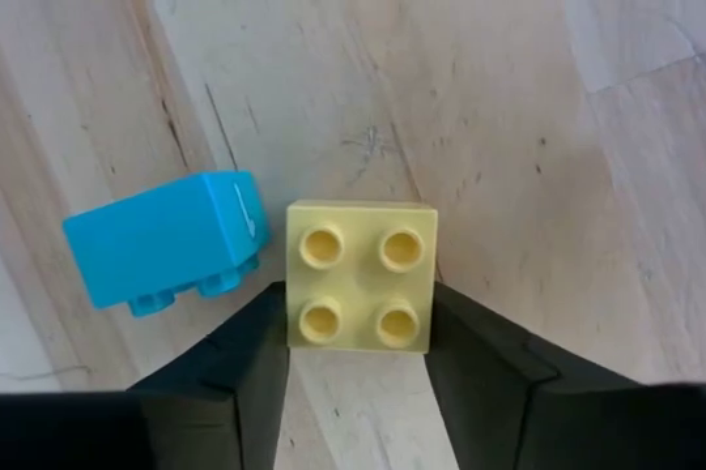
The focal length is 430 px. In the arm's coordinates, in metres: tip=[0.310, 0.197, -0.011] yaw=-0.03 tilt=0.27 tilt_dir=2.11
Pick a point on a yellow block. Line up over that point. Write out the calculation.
Yellow block: pixel (361, 273)
Spot straight below the gripper: (364, 305)
Error right in the picture ≈ 0.001 m
Error up in the picture ≈ 0.013 m
Picture right, in the arm's axes = (cos(yaw), sin(yaw)) = (cos(-0.03), sin(-0.03)) = (1.000, -0.030)
Picture up, in the arm's axes = (-sin(yaw), cos(yaw)) = (0.030, 1.000)
Move = error right × picture right + error up × picture up = 0.001 × (1.000, -0.030) + 0.013 × (0.030, 1.000) = (0.001, 0.013) m
New position = tip + move = (0.310, 0.197) + (0.001, 0.013) = (0.311, 0.210) m
Distance to move = √(0.001² + 0.013²) = 0.013 m
Lined up already (within 0.02 m)? 0.013 < 0.02, so yes
